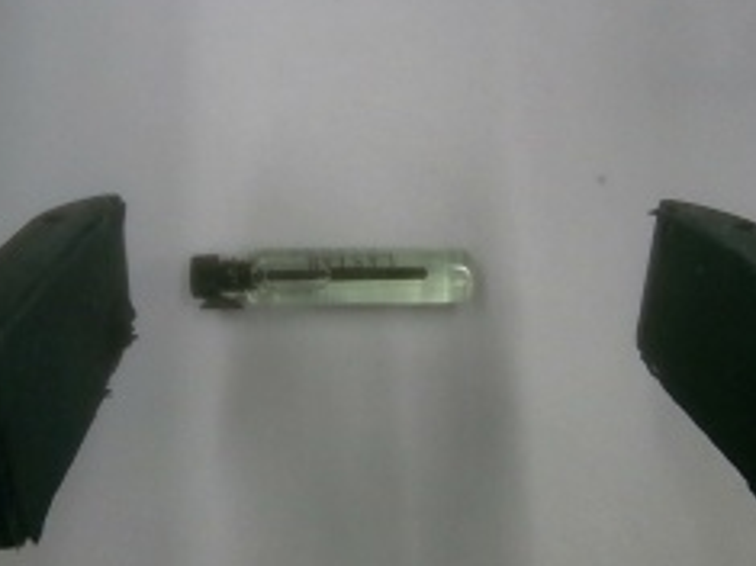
**need width of the small green glassy tube located at (281, 274)
Roughly is fine.**
1cm.

**Okay, and how long is the small green glassy tube located at (281, 274)? Roughly is fine.**
5cm.

